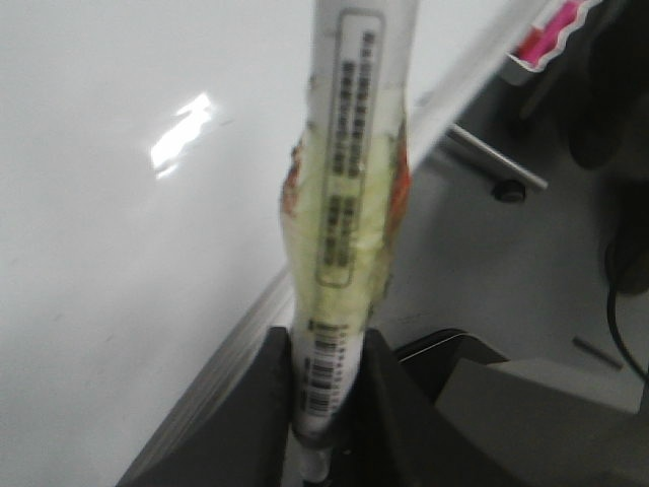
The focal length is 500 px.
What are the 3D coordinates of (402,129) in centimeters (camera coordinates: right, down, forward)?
(1.2, -1.5, 8.0)

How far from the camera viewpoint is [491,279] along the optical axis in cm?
115.5

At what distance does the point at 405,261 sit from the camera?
1.12 m

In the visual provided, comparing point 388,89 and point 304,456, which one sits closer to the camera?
point 388,89

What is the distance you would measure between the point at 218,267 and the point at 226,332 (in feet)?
0.08

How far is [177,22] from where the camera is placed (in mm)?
162

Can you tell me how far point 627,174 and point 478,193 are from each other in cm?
35.3

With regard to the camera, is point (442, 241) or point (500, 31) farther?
point (442, 241)

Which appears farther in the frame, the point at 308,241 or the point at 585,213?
the point at 585,213

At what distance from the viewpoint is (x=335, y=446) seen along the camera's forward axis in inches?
4.16

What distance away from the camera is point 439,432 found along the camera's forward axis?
0.243 ft

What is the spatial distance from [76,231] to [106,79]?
1.85 inches

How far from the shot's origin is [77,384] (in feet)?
0.52

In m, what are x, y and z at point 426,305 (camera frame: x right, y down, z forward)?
(0.226, 0.185, 1.119)

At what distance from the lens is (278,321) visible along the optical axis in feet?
0.63

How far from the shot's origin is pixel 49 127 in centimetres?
14.5

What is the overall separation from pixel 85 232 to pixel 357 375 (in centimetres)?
10.2

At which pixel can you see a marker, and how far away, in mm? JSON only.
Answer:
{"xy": [350, 183], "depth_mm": 79}
